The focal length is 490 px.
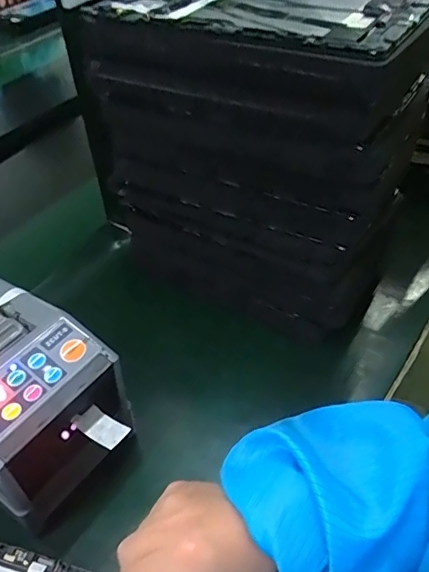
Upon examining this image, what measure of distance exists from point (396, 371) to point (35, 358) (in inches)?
12.79

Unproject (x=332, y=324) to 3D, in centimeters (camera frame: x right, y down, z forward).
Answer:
(11.0, 3.8, 46.4)

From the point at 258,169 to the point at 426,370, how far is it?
0.437 m

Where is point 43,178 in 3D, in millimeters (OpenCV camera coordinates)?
(-392, -242, 1159)

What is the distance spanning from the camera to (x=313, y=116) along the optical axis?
1.173 ft

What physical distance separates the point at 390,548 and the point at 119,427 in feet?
0.601

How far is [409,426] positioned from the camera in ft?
0.995

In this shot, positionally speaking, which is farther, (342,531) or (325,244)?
(325,244)

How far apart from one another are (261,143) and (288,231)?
7.5 cm

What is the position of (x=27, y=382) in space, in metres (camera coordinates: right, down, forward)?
(-0.119, 0.061, 0.304)

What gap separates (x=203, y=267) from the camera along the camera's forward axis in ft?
1.667

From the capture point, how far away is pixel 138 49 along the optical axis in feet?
1.318

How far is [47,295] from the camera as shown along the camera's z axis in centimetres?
63.1

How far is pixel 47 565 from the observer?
28.7 centimetres

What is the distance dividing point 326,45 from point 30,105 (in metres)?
1.547

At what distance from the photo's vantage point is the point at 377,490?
11.00 inches

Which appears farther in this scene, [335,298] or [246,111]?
[335,298]

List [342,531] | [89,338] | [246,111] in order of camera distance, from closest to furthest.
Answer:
[342,531] → [89,338] → [246,111]

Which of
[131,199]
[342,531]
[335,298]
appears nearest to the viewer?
[342,531]

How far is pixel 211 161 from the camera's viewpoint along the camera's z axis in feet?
1.406

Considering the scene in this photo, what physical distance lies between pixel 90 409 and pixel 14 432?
59mm

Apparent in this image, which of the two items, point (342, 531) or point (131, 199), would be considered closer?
point (342, 531)

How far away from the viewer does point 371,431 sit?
314 millimetres
